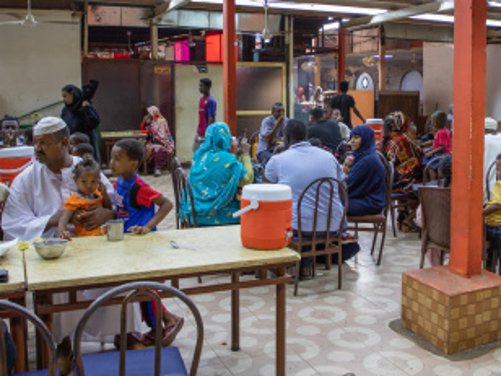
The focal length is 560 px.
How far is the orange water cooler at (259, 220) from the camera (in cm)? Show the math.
Edges: (263, 183), (263, 250)
True size: about 32.1 cm
Apparent size = 250 - 183 = 67 px
Depth = focal length * true size / apparent size = 560 * 32.1 / 67 = 268.3 cm
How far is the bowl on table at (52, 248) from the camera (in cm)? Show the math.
Edges: (32, 244), (68, 241)
True size: about 16.2 cm
Apparent size = sqrt((68 - 32)^2 + (244 - 241)^2) = 36 px
Depth = focal length * true size / apparent size = 560 * 16.2 / 36 = 252.0 cm
